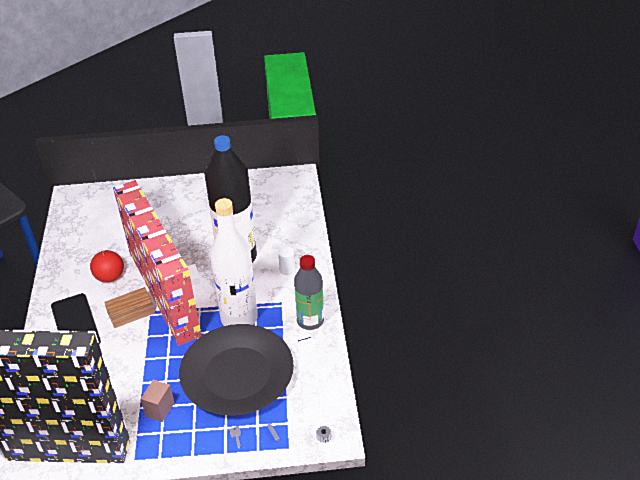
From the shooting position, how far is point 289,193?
1.94 meters

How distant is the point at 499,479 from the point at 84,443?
136.5 centimetres

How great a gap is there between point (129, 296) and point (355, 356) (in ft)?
3.82

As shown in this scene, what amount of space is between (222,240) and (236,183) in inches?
6.36

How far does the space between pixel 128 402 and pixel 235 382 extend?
0.658ft

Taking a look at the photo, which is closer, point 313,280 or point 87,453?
point 87,453

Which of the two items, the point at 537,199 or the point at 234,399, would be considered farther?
the point at 537,199

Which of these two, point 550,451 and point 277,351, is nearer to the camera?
point 277,351

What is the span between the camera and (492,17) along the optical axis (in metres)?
4.31

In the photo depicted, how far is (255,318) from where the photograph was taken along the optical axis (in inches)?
64.71

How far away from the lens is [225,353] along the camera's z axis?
5.202 ft

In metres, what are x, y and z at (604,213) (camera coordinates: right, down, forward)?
(1.102, -0.103, 3.155)

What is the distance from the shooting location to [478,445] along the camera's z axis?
7.928 feet

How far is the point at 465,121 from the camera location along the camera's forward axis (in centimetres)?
362.6

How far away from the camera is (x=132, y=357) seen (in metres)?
1.59

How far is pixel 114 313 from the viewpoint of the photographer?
5.334 ft

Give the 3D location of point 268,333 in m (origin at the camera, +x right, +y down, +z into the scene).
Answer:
(-0.101, 0.184, 1.601)

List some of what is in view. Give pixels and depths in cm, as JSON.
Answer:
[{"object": "block", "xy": [129, 307], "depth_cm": 163.7}]
